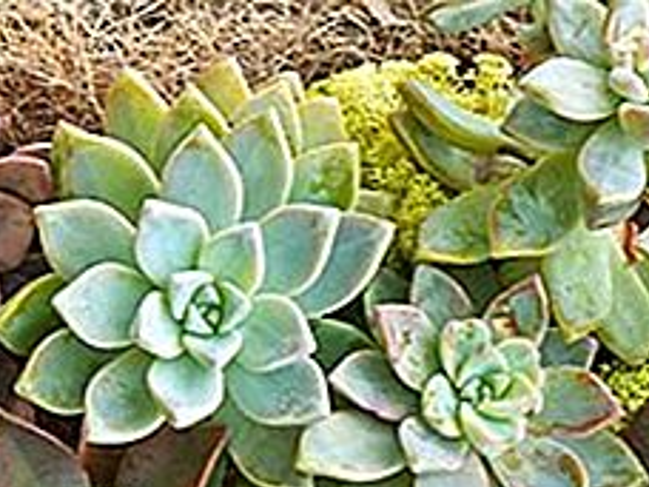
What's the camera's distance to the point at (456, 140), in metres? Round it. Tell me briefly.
Roughly 0.78 m from the viewpoint.
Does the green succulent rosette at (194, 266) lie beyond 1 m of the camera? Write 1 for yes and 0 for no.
0
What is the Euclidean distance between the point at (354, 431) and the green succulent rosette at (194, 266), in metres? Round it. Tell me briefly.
Straight line: 0.05 m.
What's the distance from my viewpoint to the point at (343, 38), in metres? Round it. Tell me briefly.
Estimated at 0.84 m.
